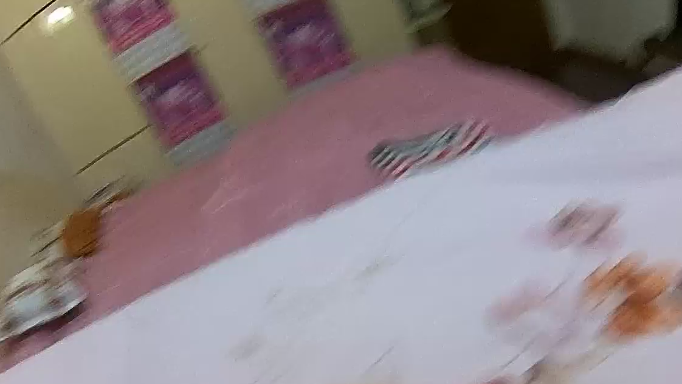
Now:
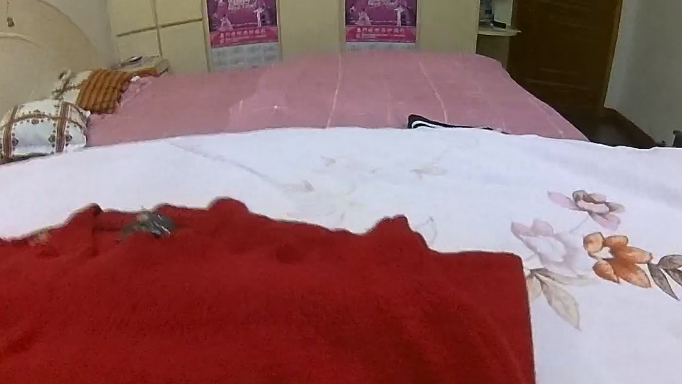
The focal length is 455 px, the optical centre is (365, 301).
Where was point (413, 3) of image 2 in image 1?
[338, 26]
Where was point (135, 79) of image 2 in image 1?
[107, 210]
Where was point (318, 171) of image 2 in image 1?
[263, 317]
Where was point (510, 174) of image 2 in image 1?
[475, 226]
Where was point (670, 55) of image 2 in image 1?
out of view
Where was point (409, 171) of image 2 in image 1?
[360, 274]
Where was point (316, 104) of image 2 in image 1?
[280, 174]
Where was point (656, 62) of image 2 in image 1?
out of view
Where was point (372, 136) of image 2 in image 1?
[313, 236]
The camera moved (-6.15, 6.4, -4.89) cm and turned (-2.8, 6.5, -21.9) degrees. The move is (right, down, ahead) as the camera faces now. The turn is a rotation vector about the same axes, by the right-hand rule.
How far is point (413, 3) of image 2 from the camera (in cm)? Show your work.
In image 1: (338, 26)
Lens distortion: too large to triangulate
Depth by eye ≈ 203.1 cm
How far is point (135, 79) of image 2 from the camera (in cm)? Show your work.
In image 1: (107, 210)
Lens distortion: too large to triangulate
Depth by eye ≈ 174.1 cm
